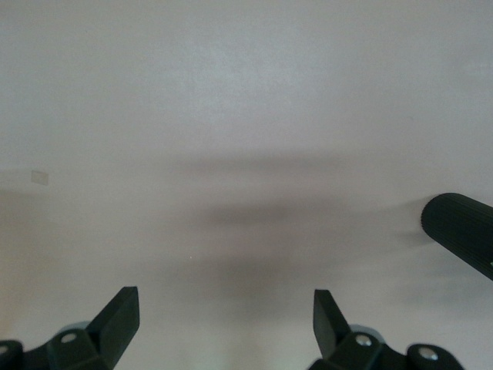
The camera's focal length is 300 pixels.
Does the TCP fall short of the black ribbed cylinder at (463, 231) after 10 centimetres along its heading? yes
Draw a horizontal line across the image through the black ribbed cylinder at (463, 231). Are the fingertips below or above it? below
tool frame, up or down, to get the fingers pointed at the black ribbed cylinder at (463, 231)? down
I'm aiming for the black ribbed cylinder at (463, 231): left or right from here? right
